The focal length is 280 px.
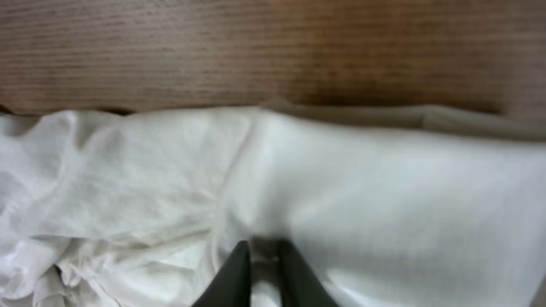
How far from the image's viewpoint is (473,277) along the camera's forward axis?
0.317 feet

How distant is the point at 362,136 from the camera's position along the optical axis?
0.092 meters

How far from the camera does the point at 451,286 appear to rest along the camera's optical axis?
0.324ft

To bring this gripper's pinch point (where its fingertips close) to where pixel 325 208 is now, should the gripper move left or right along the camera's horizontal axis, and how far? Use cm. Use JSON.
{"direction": "right", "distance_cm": 2.0}

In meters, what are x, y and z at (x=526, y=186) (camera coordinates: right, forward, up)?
(0.079, 0.085, -0.010)

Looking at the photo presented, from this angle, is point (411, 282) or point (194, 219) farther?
point (194, 219)

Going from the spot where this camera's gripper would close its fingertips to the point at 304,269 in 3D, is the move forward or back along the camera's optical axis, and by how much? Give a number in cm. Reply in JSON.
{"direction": "back", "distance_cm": 2.5}

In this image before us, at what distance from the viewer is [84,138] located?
123 mm

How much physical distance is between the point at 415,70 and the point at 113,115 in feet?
0.412

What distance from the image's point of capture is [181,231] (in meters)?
0.136

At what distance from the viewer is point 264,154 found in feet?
0.331

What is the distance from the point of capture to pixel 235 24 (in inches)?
4.06

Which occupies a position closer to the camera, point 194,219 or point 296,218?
point 296,218

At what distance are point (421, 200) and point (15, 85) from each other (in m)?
0.198

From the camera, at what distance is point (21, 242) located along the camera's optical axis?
0.156 m

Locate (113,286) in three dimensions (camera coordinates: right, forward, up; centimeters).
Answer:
(-9.2, 16.0, -7.8)

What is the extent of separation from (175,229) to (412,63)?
0.125 metres

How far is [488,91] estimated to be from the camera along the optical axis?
0.300 feet

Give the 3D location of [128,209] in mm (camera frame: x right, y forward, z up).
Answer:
(-68, 132, -27)

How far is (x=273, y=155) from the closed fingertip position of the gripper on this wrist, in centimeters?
3.4

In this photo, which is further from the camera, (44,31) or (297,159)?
(44,31)

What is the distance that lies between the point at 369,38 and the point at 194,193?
0.308ft

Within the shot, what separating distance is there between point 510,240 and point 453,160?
1.33 inches

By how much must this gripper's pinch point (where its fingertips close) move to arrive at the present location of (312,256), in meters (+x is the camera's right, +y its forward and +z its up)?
(0.016, 0.010, -0.005)

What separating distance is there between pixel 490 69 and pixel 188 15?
0.354 ft
